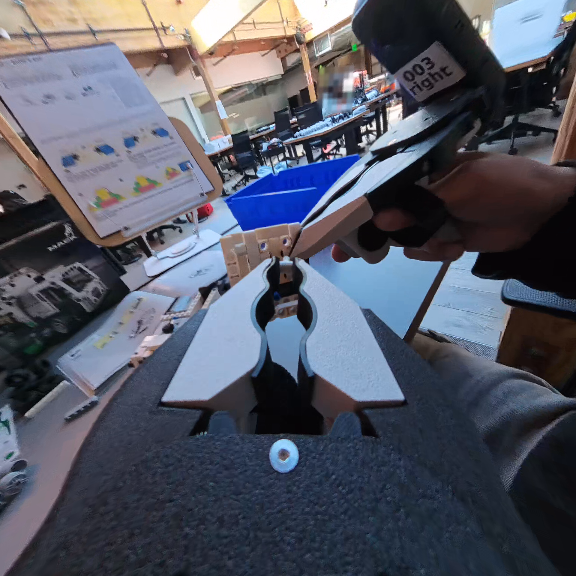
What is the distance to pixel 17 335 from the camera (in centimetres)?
42.8

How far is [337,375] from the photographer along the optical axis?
0.07 metres

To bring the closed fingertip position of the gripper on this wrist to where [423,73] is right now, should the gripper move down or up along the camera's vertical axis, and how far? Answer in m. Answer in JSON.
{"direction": "up", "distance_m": 0.131}

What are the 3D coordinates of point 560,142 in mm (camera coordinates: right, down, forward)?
(560, -298, 497)

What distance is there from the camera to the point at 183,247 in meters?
0.70

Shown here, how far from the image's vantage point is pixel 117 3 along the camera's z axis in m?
4.85

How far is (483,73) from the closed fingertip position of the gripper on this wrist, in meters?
0.18

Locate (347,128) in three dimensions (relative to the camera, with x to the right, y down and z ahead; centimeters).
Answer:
(83.4, -222.9, 338.4)

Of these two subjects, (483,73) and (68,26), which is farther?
(68,26)

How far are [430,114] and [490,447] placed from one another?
0.33m

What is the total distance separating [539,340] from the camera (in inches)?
29.09

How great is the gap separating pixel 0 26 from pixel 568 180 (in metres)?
7.86

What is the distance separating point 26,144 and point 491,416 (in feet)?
26.20

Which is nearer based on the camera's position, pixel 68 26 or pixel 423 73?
pixel 423 73

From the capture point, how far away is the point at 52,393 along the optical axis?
0.36 metres

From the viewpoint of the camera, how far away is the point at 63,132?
1.745 ft

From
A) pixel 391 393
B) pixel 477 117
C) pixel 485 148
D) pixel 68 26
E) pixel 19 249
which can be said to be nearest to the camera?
pixel 391 393

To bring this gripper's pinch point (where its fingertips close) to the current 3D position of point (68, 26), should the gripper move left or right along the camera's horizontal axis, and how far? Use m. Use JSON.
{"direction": "left", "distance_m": 4.225}

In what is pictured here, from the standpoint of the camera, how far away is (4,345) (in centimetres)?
41.5

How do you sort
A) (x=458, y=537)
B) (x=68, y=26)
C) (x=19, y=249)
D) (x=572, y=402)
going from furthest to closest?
(x=68, y=26) → (x=19, y=249) → (x=572, y=402) → (x=458, y=537)

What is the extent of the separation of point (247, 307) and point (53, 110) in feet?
2.54

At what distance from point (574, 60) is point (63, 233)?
5.32 metres

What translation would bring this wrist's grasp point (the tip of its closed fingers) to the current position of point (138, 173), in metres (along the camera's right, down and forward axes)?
(-0.354, -0.256, 0.420)

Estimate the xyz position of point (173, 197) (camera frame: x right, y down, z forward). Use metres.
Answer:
(-0.281, -0.223, 0.594)

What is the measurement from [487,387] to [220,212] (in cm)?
426.1

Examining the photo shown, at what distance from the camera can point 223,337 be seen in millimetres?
83
